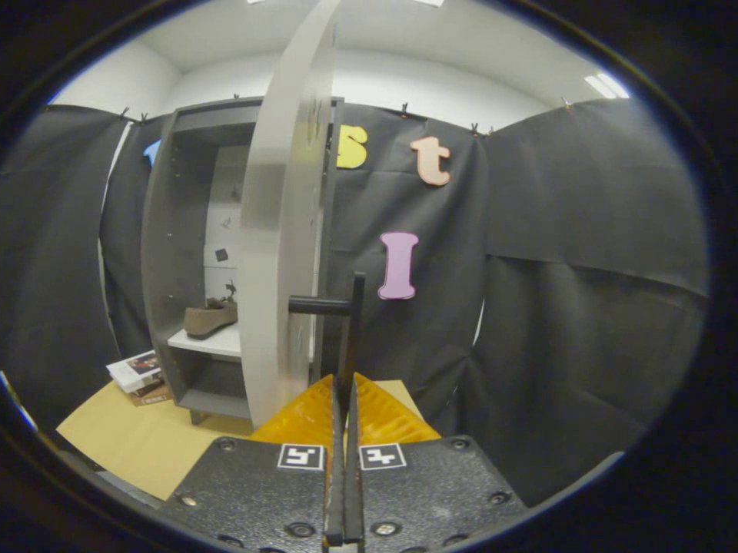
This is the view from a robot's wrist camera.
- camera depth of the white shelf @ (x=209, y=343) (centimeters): 46.7
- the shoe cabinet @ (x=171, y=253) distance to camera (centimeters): 46.8
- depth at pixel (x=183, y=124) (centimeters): 33.7
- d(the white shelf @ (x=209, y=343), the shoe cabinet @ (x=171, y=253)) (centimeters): 26.7
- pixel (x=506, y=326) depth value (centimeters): 93.1
